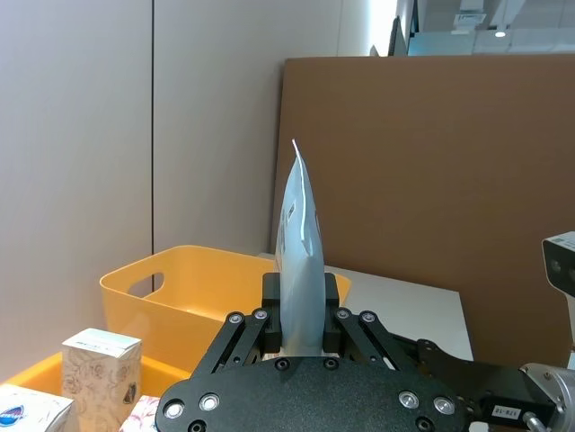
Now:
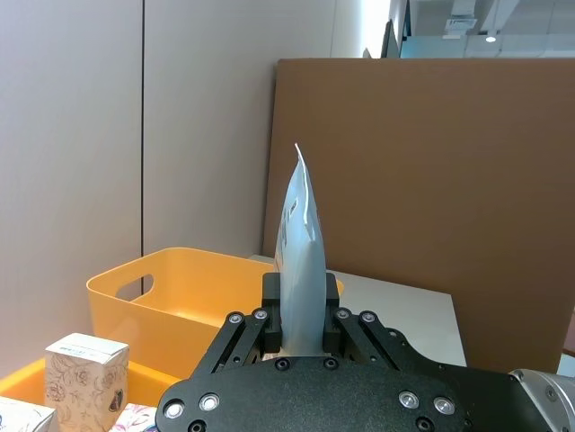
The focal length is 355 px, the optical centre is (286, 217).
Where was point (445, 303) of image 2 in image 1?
[452, 301]
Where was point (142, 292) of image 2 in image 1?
[153, 289]
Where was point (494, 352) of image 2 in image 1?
[502, 349]
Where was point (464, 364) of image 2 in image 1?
[471, 358]
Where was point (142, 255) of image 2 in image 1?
[152, 252]
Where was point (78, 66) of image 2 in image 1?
[91, 69]
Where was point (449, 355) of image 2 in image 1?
[457, 349]
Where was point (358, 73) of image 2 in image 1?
[363, 70]
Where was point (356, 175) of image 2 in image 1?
[363, 173]
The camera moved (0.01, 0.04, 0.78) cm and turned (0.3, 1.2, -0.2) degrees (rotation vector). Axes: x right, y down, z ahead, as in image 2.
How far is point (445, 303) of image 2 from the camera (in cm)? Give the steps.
In image 1: (452, 301)
Lens distortion: small
Without the rotation = (452, 301) rotated by (-0.3, -1.2, 0.2) degrees = (443, 303)
Shift in x = 443 - 445 = -2 px, too small to triangulate
Estimated depth: about 77.8 cm
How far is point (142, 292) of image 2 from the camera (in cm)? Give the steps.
In image 1: (153, 289)
Lens distortion: small
Without the rotation = (153, 289) rotated by (-0.3, -1.2, 0.2) degrees = (144, 291)
Shift in x = 144 - 142 = 2 px, too small to triangulate
Estimated depth: about 56.9 cm
